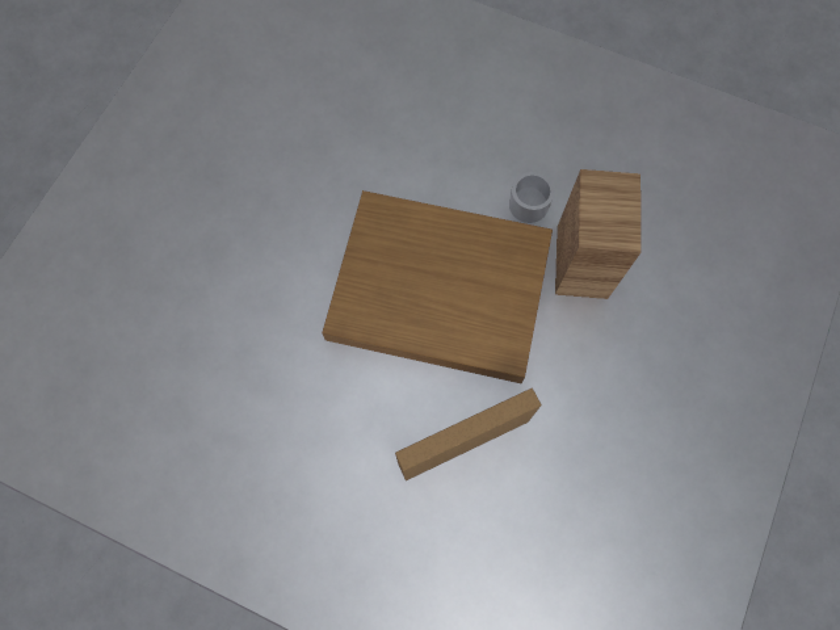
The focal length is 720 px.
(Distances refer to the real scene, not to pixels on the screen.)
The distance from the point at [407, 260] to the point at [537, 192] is 17 centimetres.
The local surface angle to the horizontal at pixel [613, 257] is 90 deg.
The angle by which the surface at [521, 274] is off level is 0 deg.
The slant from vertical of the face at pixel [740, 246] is 90 deg.
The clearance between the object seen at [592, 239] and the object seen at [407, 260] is 1 centimetre.
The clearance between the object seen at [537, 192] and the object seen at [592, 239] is 2 centimetres.
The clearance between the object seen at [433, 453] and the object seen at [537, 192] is 21 centimetres.
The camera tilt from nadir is 19 deg.
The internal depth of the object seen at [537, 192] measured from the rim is 3 centimetres.
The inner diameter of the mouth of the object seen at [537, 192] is 4 centimetres.
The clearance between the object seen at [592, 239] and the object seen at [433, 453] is 13 centimetres.
